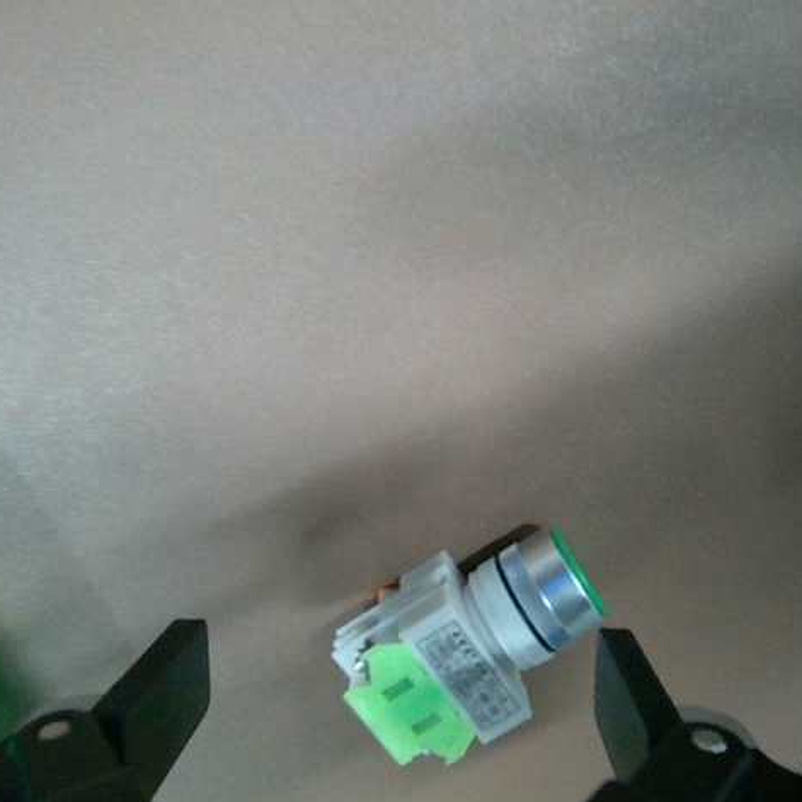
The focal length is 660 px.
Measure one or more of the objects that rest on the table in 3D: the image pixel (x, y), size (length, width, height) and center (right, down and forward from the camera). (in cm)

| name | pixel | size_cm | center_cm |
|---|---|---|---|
| green white push button switch | [440, 656] | [6.2, 3.8, 2.8] | [1.8, 5.7, 16.3] |

